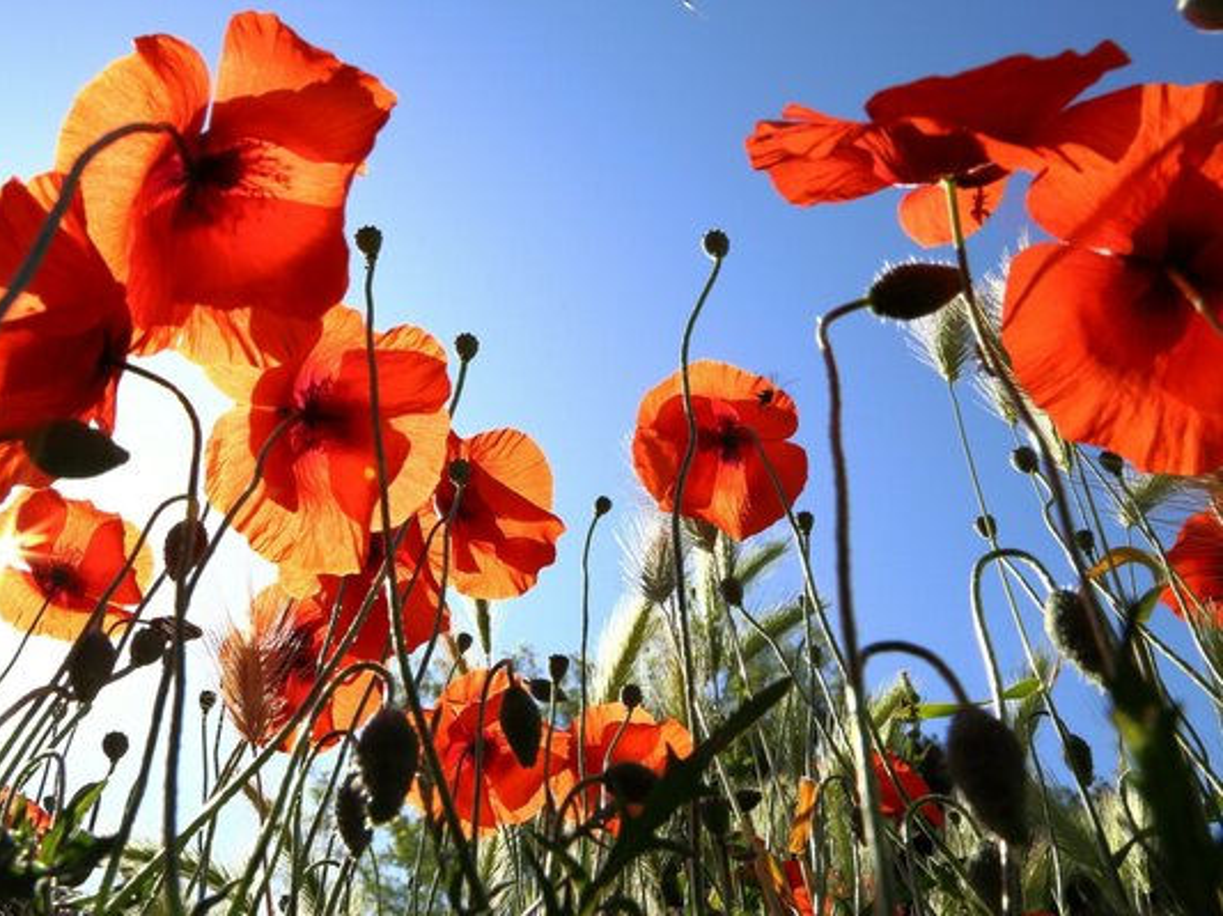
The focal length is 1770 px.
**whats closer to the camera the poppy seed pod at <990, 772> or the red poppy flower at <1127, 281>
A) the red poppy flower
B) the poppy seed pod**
B)

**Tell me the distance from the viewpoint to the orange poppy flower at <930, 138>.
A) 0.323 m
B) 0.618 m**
A)

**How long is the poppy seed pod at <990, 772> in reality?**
0.022 m.

